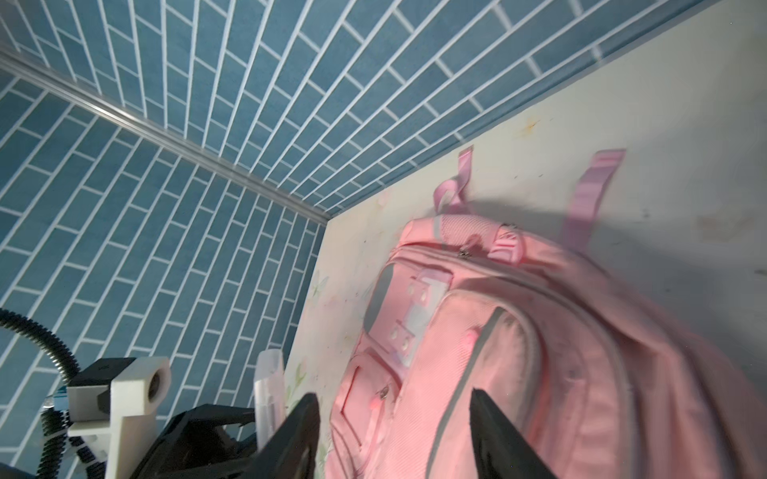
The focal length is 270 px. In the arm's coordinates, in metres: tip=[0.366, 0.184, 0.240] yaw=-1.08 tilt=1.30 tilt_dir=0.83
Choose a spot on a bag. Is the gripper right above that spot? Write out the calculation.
Bag: pixel (496, 313)
Going straight down, the gripper lands at: (545, 431)
Offset right in the picture ≈ -0.008 m
Offset up in the picture ≈ 0.070 m
Picture right, in the arm's axes = (cos(yaw), sin(yaw)) = (cos(-1.08), sin(-1.08)) = (0.471, -0.882)
Picture up, in the arm's axes = (-sin(yaw), cos(yaw)) = (0.882, 0.471)
Move = offset right * picture right + offset up * picture up = -0.008 * (0.471, -0.882) + 0.070 * (0.882, 0.471) = (0.058, 0.040) m
Goal = tip + move = (0.366, 0.184) + (0.058, 0.040) = (0.424, 0.224) m
Distance to move = sqrt(0.058^2 + 0.040^2) = 0.070 m
Lined up (within 0.02 m)? 0.070 >= 0.02, so no
